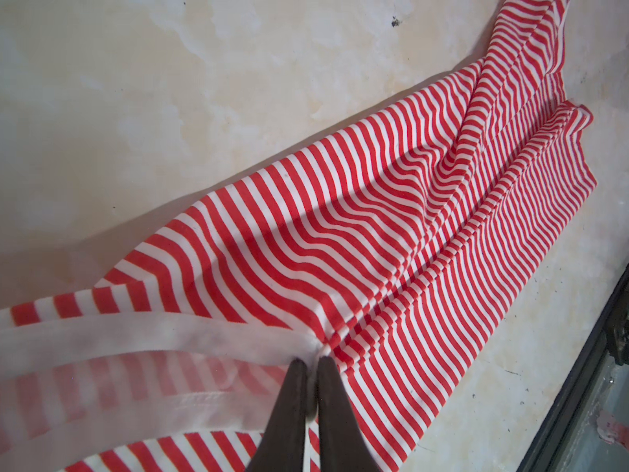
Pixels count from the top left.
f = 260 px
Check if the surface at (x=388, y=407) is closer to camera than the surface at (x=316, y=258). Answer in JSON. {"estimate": false}
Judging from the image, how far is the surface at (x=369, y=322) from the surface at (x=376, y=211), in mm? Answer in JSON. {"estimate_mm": 67}
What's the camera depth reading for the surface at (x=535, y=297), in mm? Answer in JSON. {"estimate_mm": 289}
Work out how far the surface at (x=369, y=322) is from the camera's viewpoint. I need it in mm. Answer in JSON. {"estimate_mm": 171}
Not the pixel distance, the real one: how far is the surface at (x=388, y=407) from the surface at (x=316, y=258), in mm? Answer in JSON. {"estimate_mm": 114}
